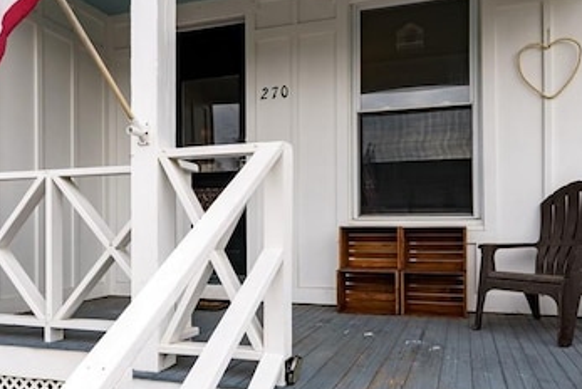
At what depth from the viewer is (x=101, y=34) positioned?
14.2ft

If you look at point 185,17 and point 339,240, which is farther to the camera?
point 185,17

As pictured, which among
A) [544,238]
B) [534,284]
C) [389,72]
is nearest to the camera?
[534,284]

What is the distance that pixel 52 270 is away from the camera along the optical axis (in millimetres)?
2507

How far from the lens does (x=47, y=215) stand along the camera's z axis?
8.43ft

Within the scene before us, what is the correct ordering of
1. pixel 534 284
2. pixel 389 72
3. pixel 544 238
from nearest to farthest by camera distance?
pixel 534 284, pixel 544 238, pixel 389 72

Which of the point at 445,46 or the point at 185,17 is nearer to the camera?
the point at 445,46

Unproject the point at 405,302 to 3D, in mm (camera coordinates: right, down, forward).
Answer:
(786, 747, 3161)

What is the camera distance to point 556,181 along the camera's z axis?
3140mm

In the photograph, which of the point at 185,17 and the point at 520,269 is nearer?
the point at 520,269

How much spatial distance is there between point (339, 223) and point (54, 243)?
76.9 inches

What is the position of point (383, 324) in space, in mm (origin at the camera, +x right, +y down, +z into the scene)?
(565, 796, 2801)

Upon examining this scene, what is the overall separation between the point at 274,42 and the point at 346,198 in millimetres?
1388

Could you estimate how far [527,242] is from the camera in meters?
3.21

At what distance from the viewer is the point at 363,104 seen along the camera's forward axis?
367 centimetres

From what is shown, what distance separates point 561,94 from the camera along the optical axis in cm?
316

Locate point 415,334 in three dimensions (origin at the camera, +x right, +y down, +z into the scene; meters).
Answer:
(0.68, 0.77, 2.52)

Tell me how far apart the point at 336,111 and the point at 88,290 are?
2.18 m

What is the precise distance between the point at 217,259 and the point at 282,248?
0.98 ft

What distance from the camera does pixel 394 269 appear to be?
10.5 ft

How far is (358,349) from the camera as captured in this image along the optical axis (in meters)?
2.21

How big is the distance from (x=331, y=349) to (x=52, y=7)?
10.9ft

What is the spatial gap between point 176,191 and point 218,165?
2.08 metres
